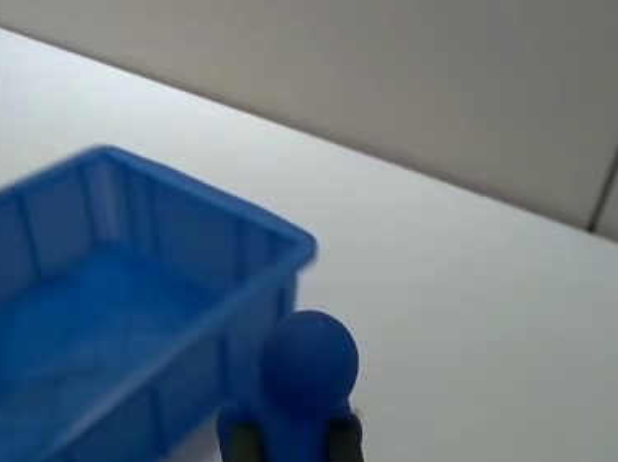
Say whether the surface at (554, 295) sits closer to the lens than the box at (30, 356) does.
no
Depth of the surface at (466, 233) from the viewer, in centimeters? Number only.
48.8
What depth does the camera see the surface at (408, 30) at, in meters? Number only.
0.518
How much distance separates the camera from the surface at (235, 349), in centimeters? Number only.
32.3
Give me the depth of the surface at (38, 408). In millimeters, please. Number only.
323
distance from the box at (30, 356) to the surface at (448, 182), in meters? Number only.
0.362
